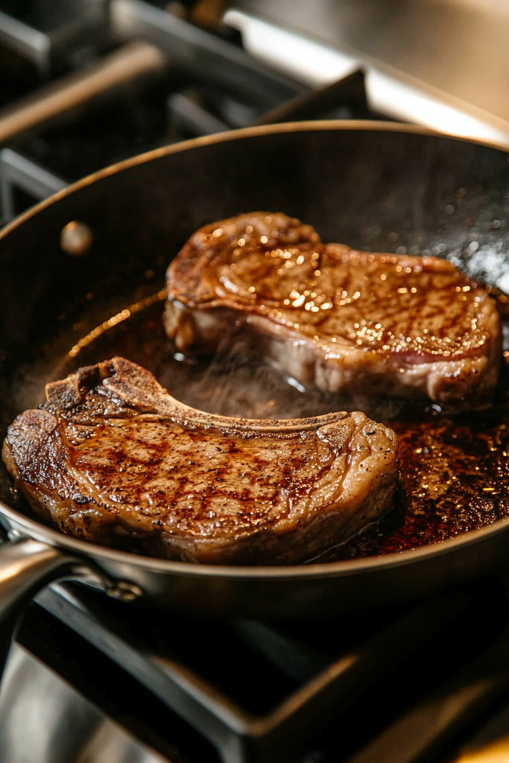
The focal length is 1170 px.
(1) Give me a length estimate for the bone-in ribeye steak at (195, 470). I need it in mm.
Solution: Around 165 millimetres, longest side.
(2) Depth reading at the bone-in ribeye steak at (195, 470) (mm)?
Solution: 497 millimetres, roughly.
